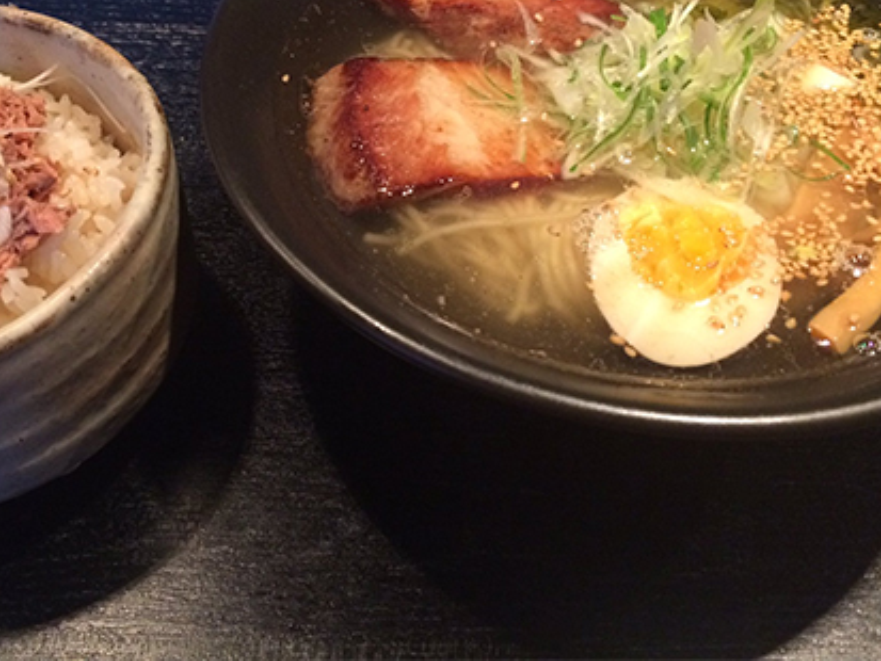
Question: How much distance separates the camera from the shredded green onion located at x=666, y=90? Round it. Say it as you would aloud.
Answer: Forty centimetres

Question: what is distance of the boiled egg half to the camera
Round it. Say it as you would aloud.
Answer: Thirty-eight centimetres

Question: Which object lies further away from the lens, the spot at x=167, y=3 or the spot at x=737, y=43?
Answer: The spot at x=167, y=3

Question: camera to the spot at x=508, y=105 distance pls
Round it. Say it as you would aloud.
Answer: Forty-two centimetres

Question: Tell me the distance from the camera to the spot at x=306, y=116. Round it. Say it as you would aloud.
Answer: Forty-one centimetres

